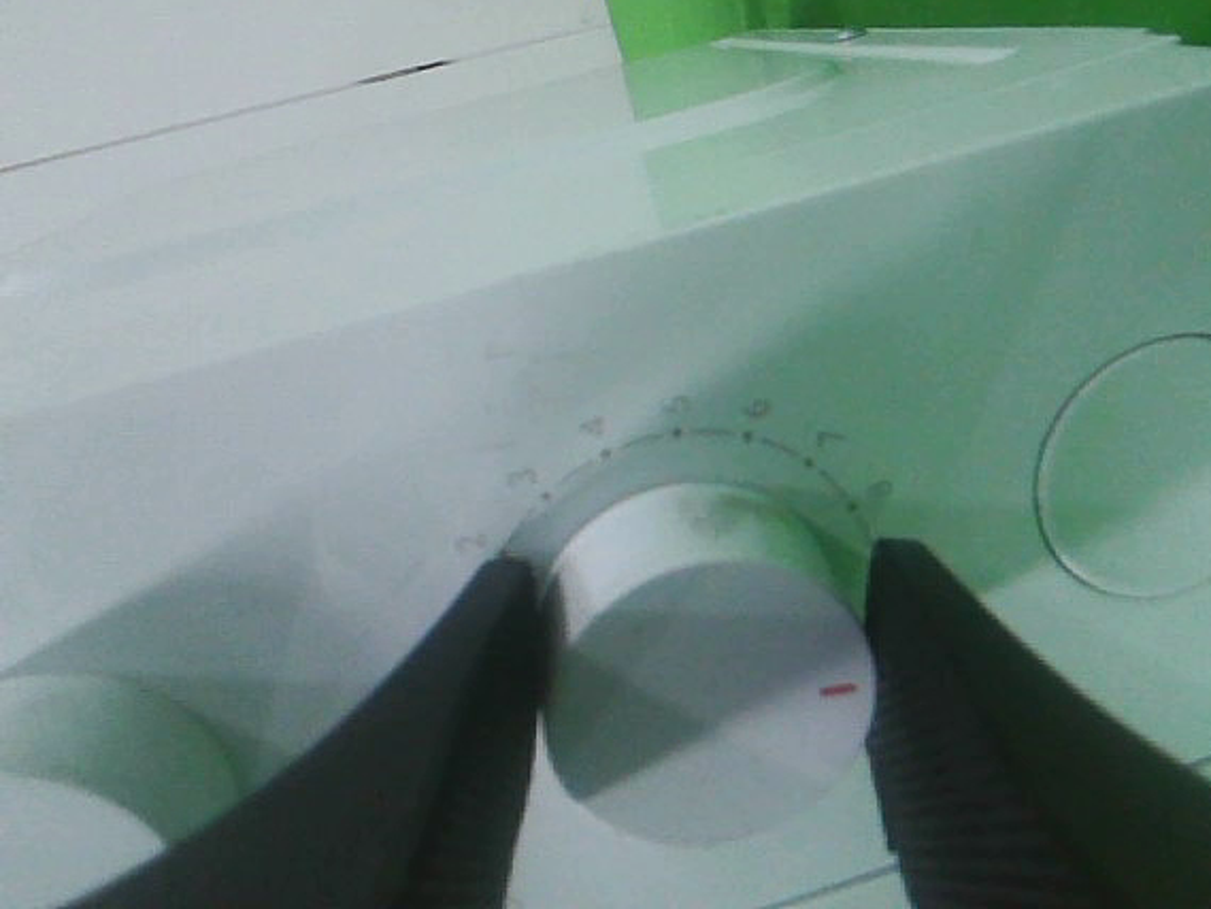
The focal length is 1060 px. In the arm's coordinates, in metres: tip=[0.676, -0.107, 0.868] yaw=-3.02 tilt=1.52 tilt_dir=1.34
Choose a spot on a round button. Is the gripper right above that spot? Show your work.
Round button: at (1167, 463)
Going straight down, the gripper lands at: (683, 634)
Gap right in the image ≈ -0.010 m, after correcting for the viewing angle (in raw pixels, the point is right of the landing spot)
Gap up in the image ≈ -0.009 m, after correcting for the viewing angle (in raw pixels, the point is above the landing spot)
Image right, in the arm's axes = (cos(yaw), sin(yaw)) = (cos(-3.02), sin(-3.02)) = (-0.993, -0.121)
Image up, in the arm's axes = (-sin(yaw), cos(yaw)) = (0.121, -0.993)
Move = gap right * image right + gap up * image up = -0.010 * (-0.993, -0.121) + (-0.009) * (0.121, -0.993) = (0.009, 0.010) m
Goal = tip + move = (0.676, -0.107) + (0.009, 0.010) = (0.685, -0.097) m
Distance to move = sqrt(0.009^2 + 0.010^2) = 0.013 m
Lined up (within 0.02 m)? 0.013 < 0.02, so yes
